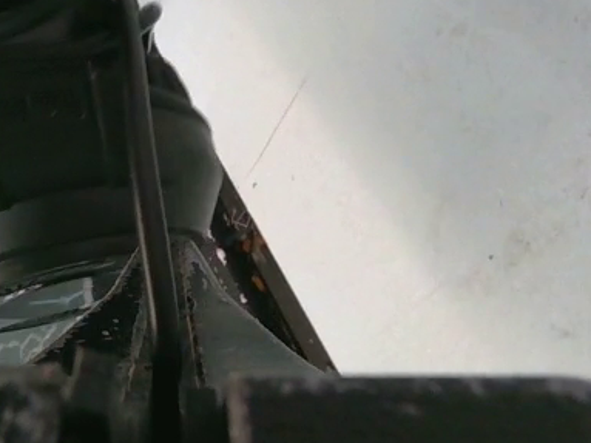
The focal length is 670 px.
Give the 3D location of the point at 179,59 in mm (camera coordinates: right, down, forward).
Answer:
(-81, -113, 451)

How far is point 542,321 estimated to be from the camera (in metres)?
0.31

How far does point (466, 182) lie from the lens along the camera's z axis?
0.33m

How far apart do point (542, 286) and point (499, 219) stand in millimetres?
34

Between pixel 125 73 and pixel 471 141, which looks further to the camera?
pixel 471 141

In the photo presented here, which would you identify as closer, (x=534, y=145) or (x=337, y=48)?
(x=534, y=145)

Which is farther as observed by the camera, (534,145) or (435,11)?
(435,11)

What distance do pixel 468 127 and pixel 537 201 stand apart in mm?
48

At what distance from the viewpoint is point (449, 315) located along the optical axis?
0.33 meters

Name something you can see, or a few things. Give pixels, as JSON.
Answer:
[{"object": "cord", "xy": [147, 153]}]

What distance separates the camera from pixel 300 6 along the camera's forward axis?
400 mm

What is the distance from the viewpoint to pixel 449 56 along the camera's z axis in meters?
0.34

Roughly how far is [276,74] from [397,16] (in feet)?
0.26

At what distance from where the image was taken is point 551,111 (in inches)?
12.45

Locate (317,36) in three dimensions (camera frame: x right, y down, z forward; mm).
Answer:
(12, -108, 390)

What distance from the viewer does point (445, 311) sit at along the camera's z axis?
0.33m

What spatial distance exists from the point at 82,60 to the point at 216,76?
0.32 m

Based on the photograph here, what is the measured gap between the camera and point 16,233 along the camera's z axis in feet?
0.45
